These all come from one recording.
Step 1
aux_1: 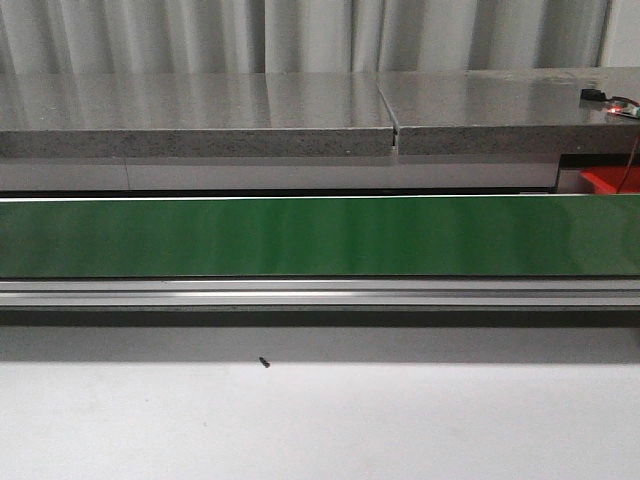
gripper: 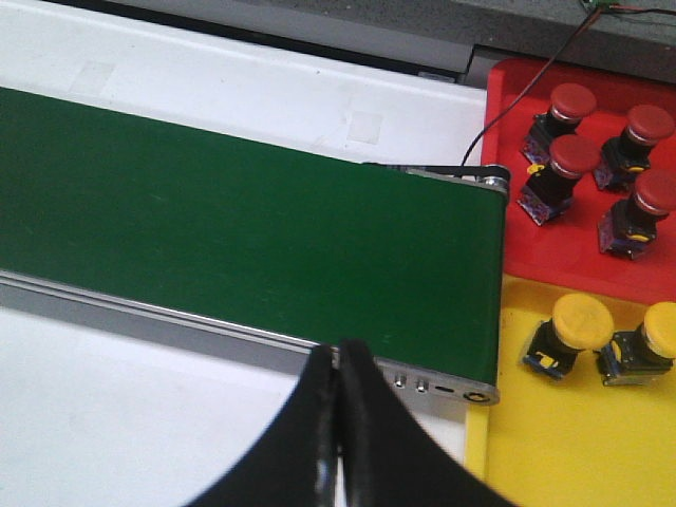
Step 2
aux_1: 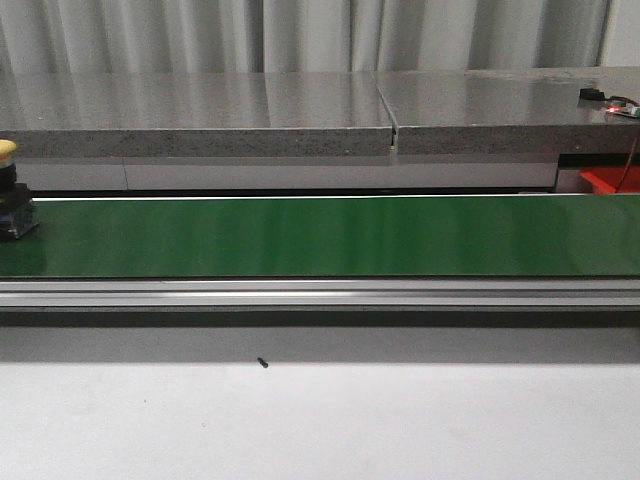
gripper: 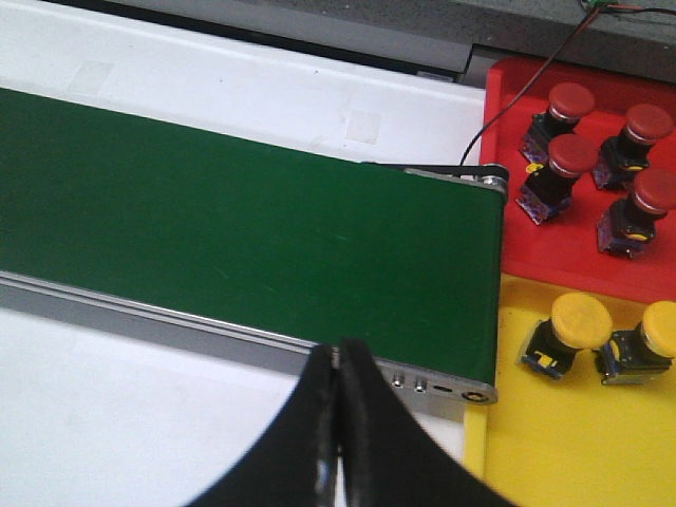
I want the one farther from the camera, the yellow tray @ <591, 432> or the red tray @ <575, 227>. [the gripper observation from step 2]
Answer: red tray
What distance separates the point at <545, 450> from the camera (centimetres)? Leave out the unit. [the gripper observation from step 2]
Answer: 35.9
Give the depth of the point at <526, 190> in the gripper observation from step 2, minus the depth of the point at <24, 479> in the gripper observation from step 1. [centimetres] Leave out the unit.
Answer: 11.9
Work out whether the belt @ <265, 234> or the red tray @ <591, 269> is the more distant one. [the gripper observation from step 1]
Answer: red tray
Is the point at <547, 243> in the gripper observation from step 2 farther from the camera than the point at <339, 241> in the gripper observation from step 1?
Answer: Yes.
